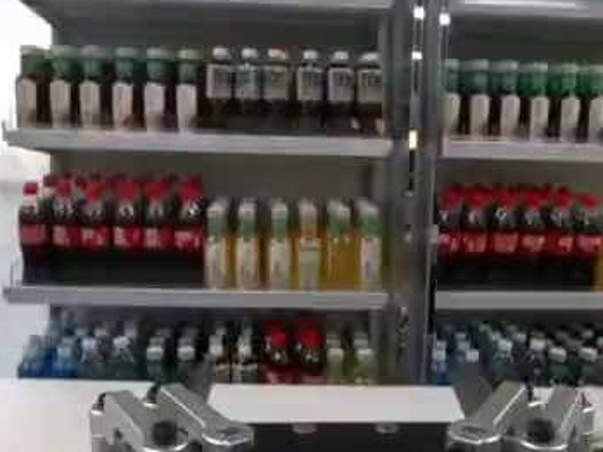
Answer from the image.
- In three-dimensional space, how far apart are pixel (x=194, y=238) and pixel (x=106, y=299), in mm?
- 244 mm.
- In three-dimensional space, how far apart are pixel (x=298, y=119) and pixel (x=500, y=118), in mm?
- 492 mm.
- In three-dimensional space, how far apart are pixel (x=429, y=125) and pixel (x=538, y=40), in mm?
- 600 mm.
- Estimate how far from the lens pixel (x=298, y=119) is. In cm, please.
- 137.9 cm.
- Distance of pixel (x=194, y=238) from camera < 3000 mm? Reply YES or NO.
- YES.
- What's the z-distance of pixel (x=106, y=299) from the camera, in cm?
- 131.1 cm.
